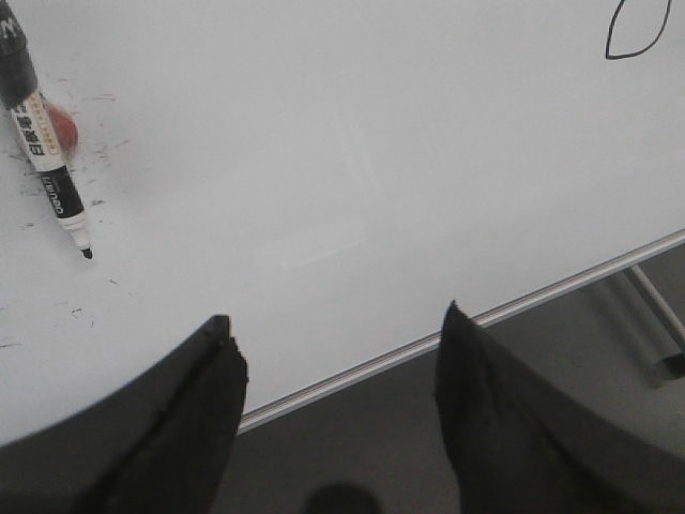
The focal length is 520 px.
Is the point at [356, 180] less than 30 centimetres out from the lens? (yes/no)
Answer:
No
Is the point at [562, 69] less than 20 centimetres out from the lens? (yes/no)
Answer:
No
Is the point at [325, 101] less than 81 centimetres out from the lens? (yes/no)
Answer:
Yes
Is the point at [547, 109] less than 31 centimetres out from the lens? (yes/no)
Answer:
No
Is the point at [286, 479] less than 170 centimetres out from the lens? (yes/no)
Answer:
Yes
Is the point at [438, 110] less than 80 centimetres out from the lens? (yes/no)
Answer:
Yes
